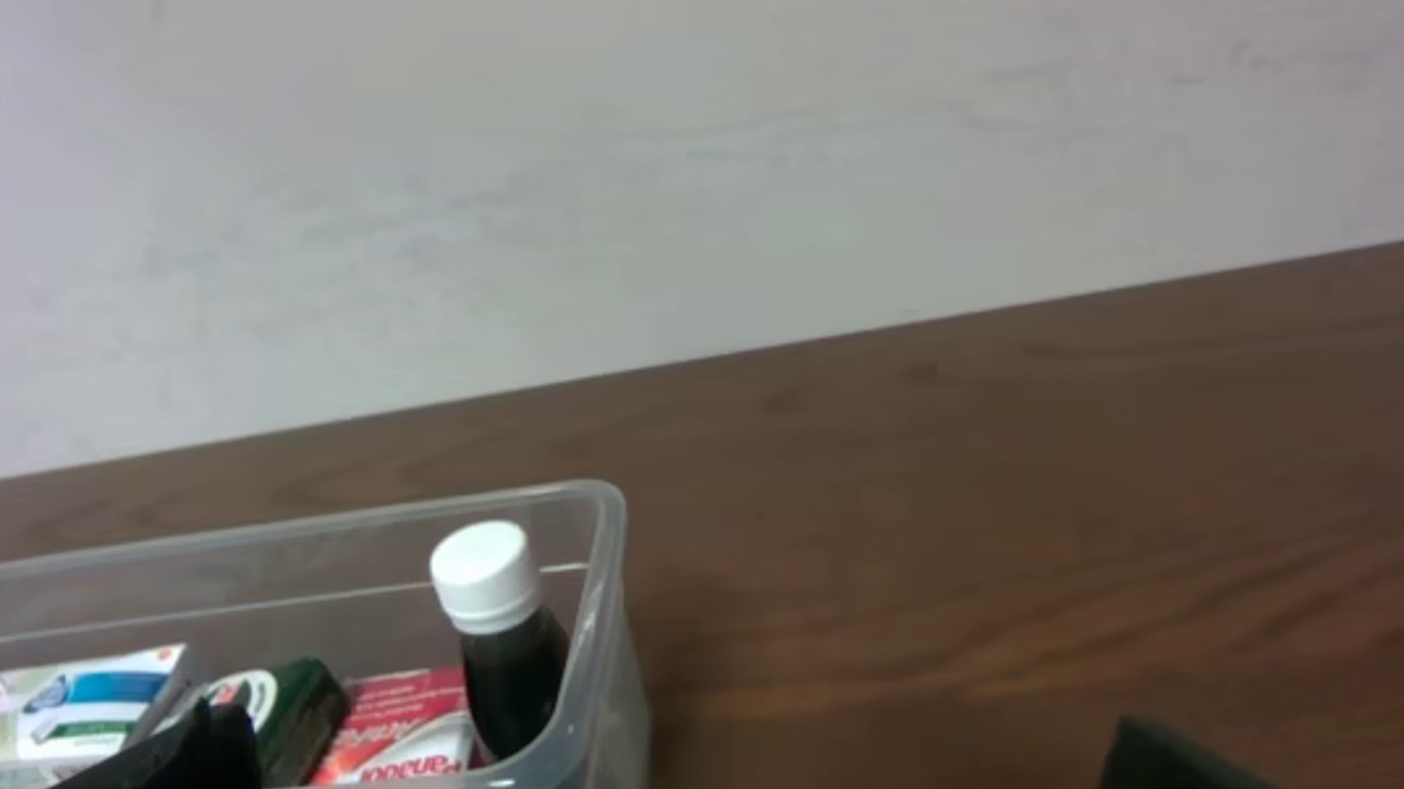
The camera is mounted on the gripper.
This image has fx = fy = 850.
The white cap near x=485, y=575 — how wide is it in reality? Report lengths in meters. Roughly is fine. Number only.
0.03
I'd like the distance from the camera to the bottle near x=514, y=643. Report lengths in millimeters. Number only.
244
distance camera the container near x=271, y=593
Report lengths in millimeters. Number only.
326
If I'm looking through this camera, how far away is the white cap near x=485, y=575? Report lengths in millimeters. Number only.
236
